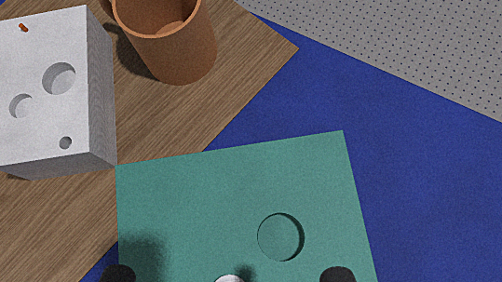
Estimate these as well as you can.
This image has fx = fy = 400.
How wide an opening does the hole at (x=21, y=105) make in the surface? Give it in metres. 0.024
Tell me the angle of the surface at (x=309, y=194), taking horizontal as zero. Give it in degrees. 0
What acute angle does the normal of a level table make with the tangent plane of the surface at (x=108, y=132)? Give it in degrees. 0
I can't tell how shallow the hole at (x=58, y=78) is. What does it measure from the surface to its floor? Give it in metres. 0.017
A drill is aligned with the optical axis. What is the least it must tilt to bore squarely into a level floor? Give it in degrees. 16
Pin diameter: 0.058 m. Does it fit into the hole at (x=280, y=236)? no
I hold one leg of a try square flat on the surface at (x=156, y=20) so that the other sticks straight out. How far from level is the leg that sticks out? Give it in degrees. 0
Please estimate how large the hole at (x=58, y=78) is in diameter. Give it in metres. 0.032
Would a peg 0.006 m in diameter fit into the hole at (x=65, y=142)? yes
